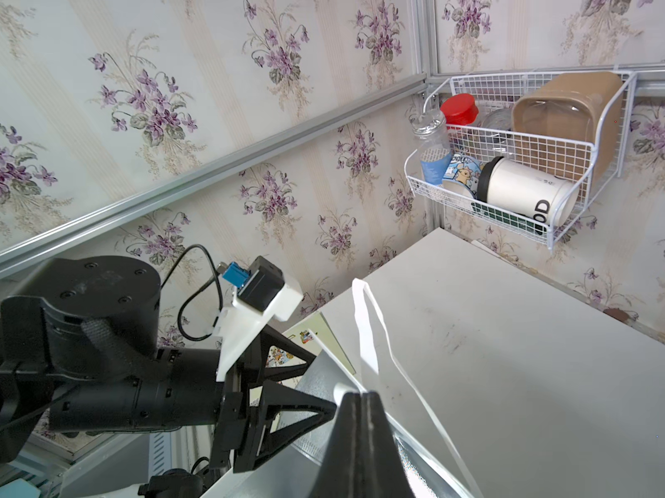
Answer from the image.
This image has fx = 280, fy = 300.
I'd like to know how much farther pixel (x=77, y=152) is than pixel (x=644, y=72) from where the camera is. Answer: around 13.0 centimetres
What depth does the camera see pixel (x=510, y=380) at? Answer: around 46.6 centimetres
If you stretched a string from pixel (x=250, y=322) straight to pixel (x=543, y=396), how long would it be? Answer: around 49.3 centimetres
